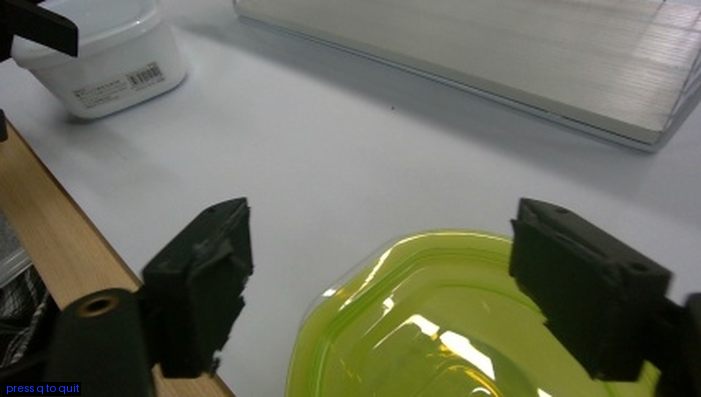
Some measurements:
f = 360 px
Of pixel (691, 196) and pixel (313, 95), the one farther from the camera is pixel (313, 95).
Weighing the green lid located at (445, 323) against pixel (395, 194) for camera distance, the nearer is the green lid located at (445, 323).
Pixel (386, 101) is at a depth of 274 millimeters.
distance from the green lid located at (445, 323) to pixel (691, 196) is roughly 152 millimeters
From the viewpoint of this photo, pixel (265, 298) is 192 millimeters away.
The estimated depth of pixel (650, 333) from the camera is 63 millimeters.
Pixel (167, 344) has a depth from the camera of 64 millimeters.
